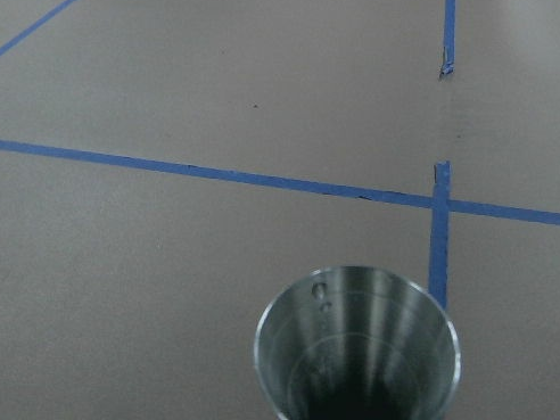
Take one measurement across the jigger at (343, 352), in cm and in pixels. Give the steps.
Actual size ~ 4.8 cm
Edges: (254, 352), (459, 352)
Size in pixels = 459 - 254 = 205 px
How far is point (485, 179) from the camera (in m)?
0.344
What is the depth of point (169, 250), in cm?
30.3
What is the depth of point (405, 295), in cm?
13.9
